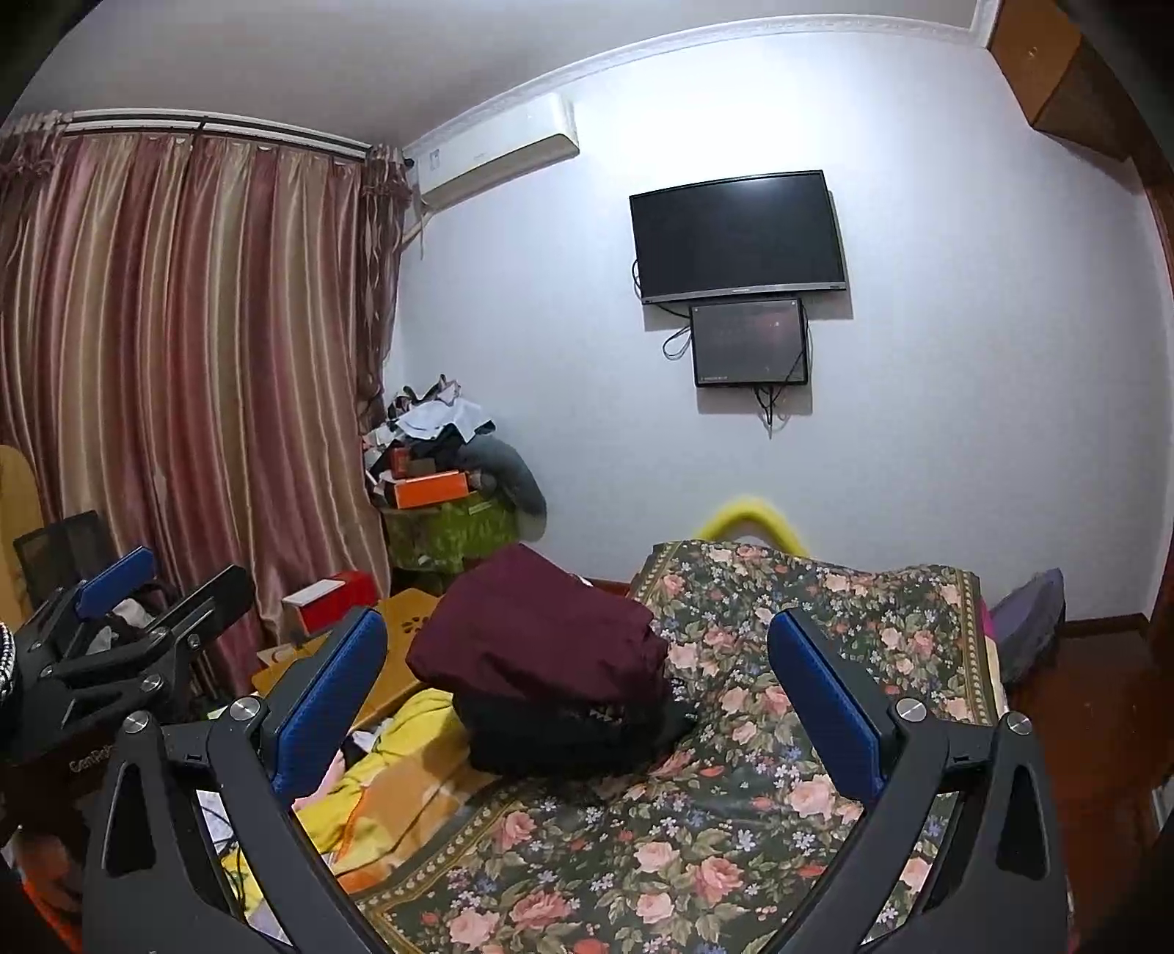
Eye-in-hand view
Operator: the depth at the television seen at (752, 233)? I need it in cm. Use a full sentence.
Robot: Measured from the camera, the television seen at (752, 233) is 117.5cm away.
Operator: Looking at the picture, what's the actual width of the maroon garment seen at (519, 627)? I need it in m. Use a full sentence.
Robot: The breadth of the maroon garment seen at (519, 627) is about 0.290m.
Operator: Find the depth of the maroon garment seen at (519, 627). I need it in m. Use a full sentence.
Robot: Seen from the camera, the maroon garment seen at (519, 627) lies at a depth of 0.527m.
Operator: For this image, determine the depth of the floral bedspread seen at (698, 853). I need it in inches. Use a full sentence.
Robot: The depth of the floral bedspread seen at (698, 853) is 11.8in.
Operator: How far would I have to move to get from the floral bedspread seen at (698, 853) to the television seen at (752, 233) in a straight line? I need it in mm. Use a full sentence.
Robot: The distance of the floral bedspread seen at (698, 853) from the television seen at (752, 233) is about 1487mm.
